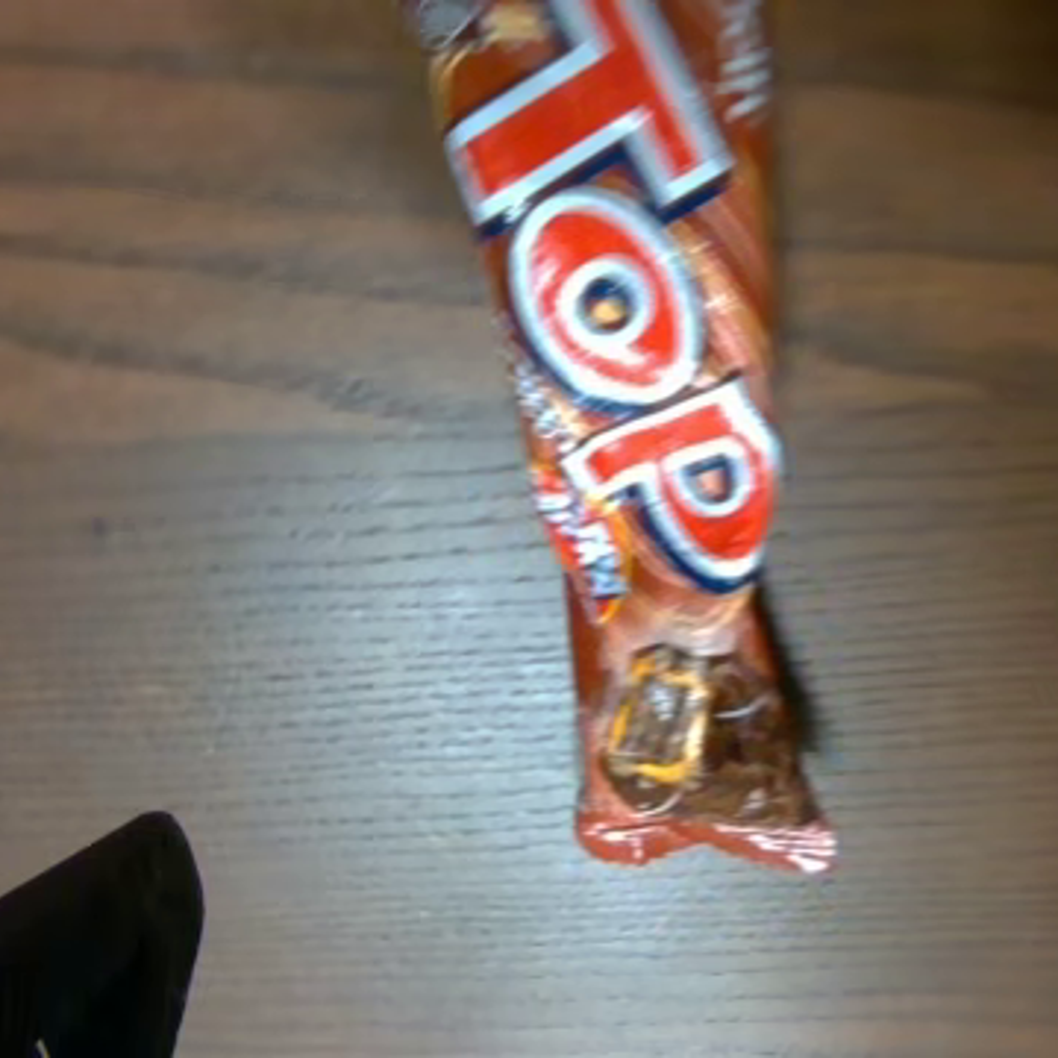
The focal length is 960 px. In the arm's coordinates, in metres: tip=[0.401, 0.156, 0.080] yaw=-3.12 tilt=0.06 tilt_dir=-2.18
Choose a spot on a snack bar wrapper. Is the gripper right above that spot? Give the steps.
Snack bar wrapper: at (601, 92)
Going straight down, the gripper lands at: (633, 592)
Offset right in the image ≈ -0.004 m
Offset up in the image ≈ 0.074 m
Image right, in the arm's axes = (cos(yaw), sin(yaw)) = (cos(-3.12), sin(-3.12)) = (-1.000, -0.022)
Image up, in the arm's axes = (-sin(yaw), cos(yaw)) = (0.022, -1.000)
Move = offset right × image right + offset up × image up = -0.004 × (-1.000, -0.022) + 0.074 × (0.022, -1.000) = (0.006, -0.074) m
Target = tip + move = (0.401, 0.156) + (0.006, -0.074) = (0.407, 0.082) m
Distance to move = √(0.006² + (-0.074)²) = 0.074 m
Lined up (within 0.02 m)? 0.074 ≥ 0.02, so no
